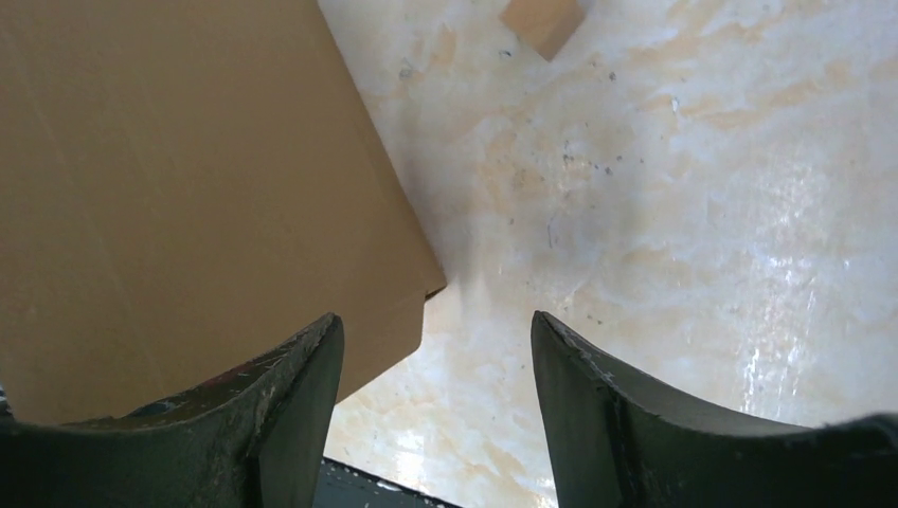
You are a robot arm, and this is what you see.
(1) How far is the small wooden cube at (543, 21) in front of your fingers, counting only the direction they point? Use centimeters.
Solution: 12.2
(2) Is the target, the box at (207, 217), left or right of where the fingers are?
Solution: left
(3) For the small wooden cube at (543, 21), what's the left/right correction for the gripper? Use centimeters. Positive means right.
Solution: 4.5
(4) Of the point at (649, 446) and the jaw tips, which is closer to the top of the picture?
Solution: the jaw tips
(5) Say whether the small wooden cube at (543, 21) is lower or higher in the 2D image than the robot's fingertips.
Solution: higher
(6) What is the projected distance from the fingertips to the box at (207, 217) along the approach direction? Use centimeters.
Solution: 4.9
